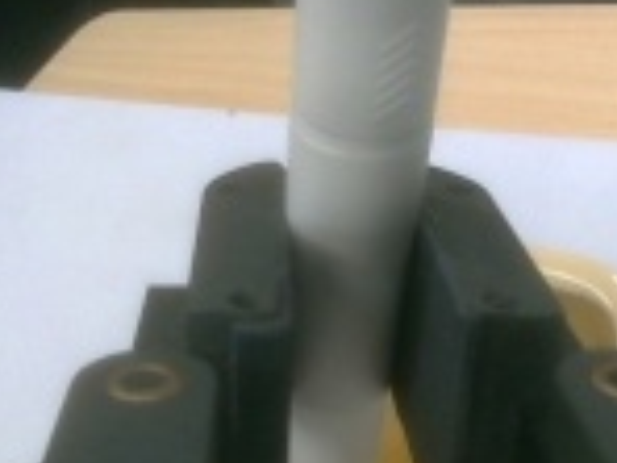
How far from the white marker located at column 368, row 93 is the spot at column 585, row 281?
about 0.069 m
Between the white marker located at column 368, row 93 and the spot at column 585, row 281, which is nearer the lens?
the white marker located at column 368, row 93
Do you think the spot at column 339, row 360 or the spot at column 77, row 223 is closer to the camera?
the spot at column 339, row 360
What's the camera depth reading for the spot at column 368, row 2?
about 0.075 m
